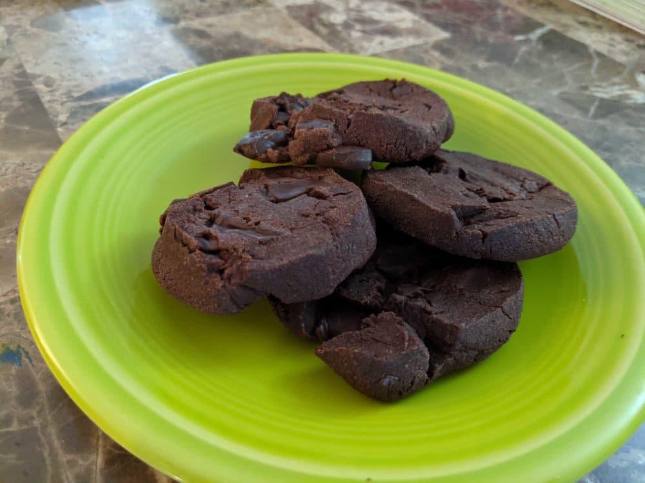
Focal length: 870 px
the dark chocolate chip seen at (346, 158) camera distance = 25 centimeters.
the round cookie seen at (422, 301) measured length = 7 centimeters.
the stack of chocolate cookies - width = 11 centimeters.
